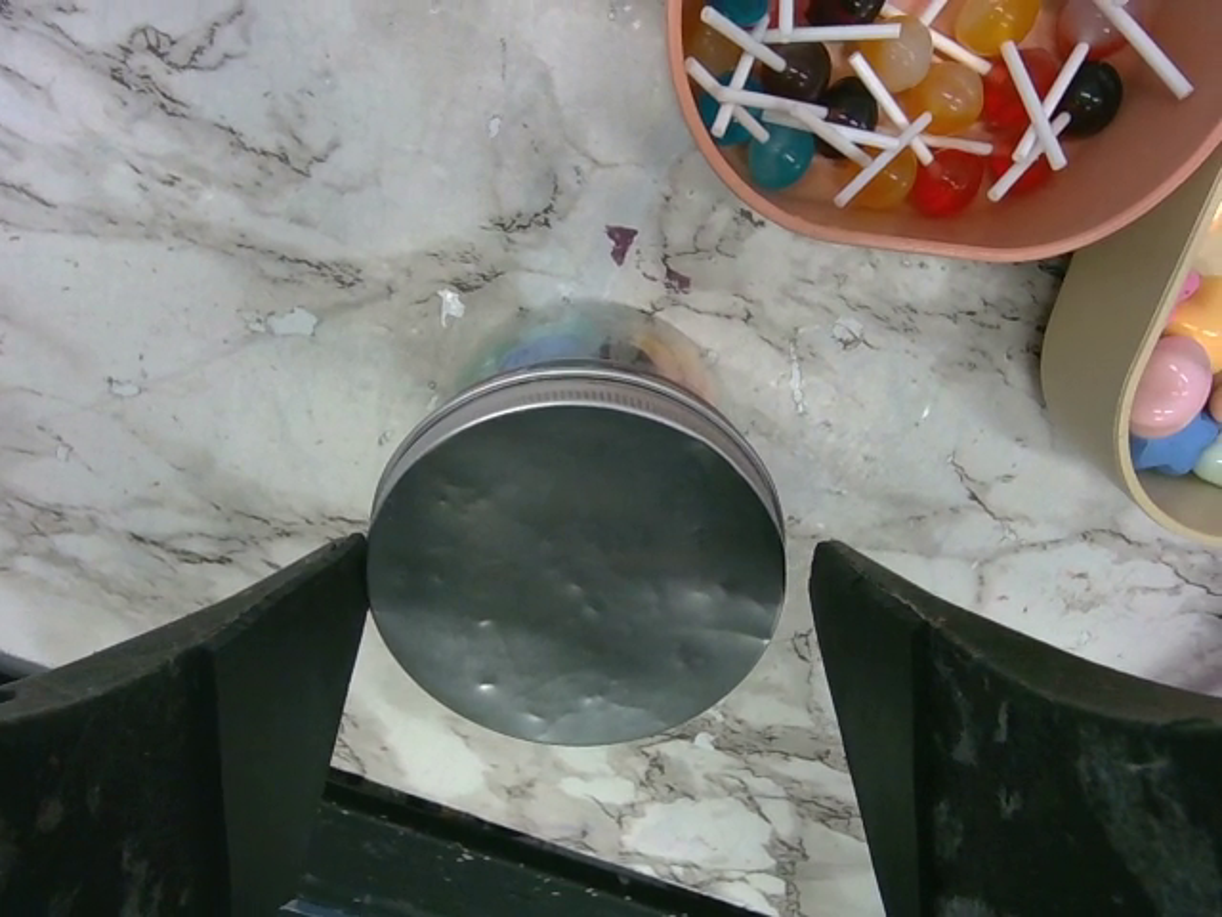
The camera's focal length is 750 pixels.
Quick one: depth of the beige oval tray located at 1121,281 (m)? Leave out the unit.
0.155
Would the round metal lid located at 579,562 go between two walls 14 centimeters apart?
Yep
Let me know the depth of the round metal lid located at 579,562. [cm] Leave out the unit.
14.2
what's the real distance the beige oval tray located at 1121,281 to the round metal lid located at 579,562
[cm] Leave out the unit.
12.7
